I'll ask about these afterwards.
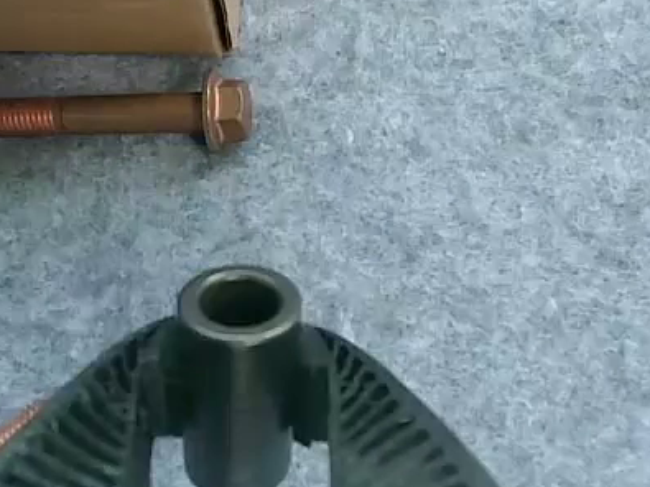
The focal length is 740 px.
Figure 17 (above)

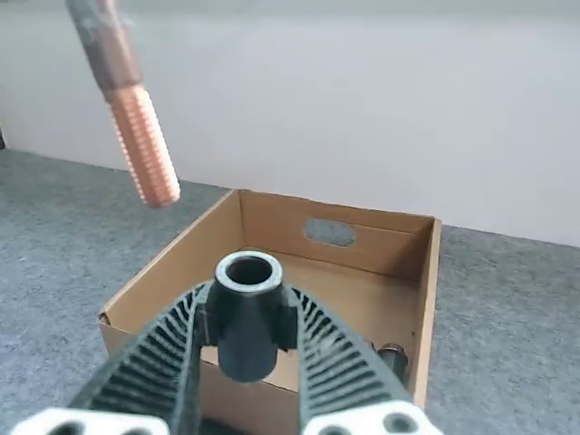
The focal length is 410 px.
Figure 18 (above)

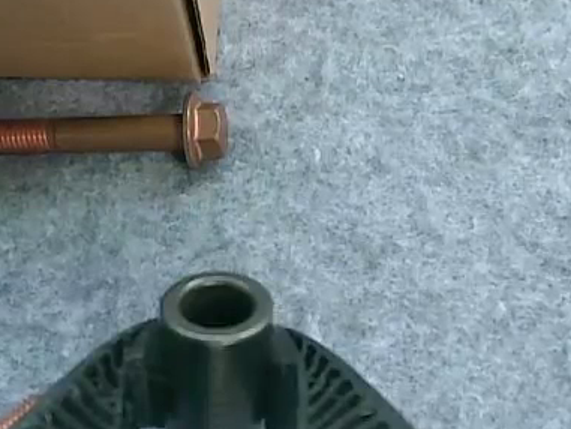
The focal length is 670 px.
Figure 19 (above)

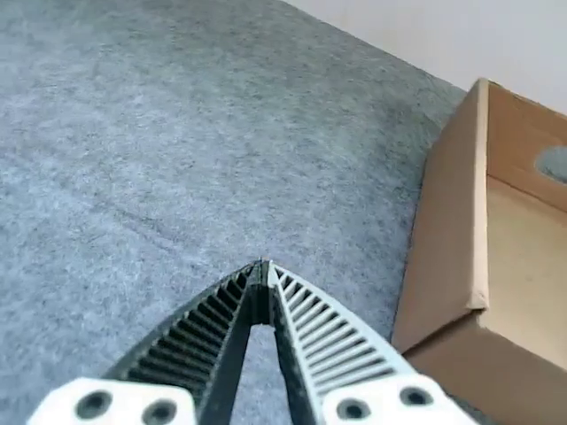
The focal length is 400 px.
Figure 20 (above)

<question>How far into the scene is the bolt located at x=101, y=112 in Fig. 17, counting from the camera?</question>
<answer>roughly 18.0 cm</answer>
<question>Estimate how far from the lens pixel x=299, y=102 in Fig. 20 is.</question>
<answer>roughly 30.4 cm</answer>
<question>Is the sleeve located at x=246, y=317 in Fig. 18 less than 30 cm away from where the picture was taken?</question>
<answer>yes</answer>
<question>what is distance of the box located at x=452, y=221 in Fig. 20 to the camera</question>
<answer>roughly 19.7 cm</answer>
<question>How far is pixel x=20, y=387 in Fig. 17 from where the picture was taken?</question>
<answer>roughly 17.9 cm</answer>
